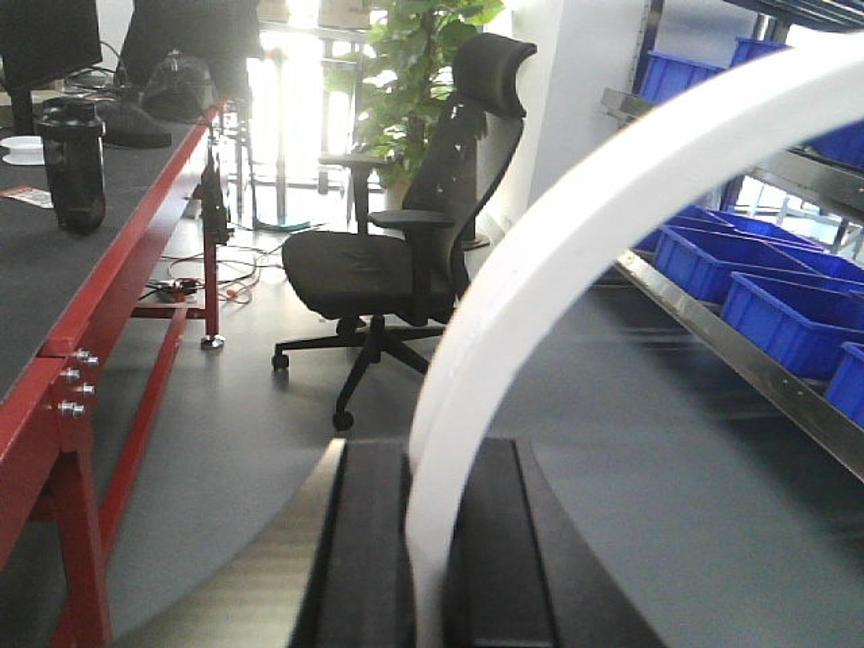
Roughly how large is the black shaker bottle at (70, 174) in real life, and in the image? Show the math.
Actual size ≈ 19.0 cm
Endpoints: (70, 97), (70, 230)
Apparent size = 230 - 97 = 133 px
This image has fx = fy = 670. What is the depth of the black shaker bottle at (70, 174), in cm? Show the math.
Depth = focal length × actual size / apparent size = 670 × 19.0 / 133 = 95.7 cm
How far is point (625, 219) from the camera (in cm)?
7.6
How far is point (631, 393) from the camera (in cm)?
234.5
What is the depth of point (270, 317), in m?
2.486
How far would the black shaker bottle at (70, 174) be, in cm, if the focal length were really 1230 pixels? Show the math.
Depth = focal length × actual size / apparent size = 1230 × 19.0 / 133 = 175.7 cm
